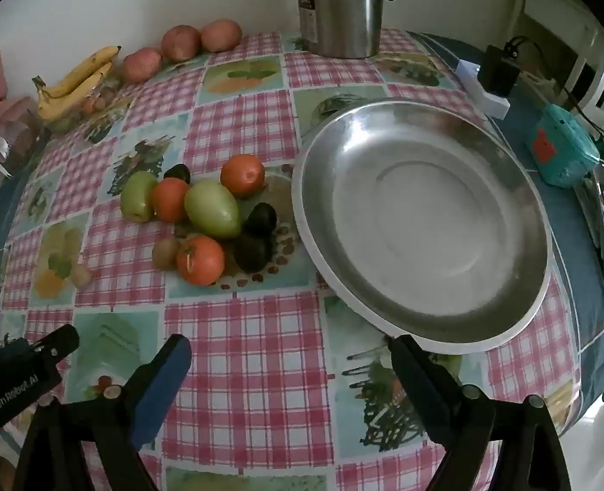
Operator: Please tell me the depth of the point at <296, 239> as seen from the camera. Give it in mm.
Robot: That's 204 millimetres.
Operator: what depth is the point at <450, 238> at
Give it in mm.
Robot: Its depth is about 196 millimetres.
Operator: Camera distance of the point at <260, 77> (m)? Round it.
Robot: Approximately 0.30 metres.
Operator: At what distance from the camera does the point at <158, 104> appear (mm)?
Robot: 303 millimetres, roughly.
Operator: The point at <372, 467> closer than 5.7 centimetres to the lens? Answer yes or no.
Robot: no
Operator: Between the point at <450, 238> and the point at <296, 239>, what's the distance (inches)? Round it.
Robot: About 5 inches.
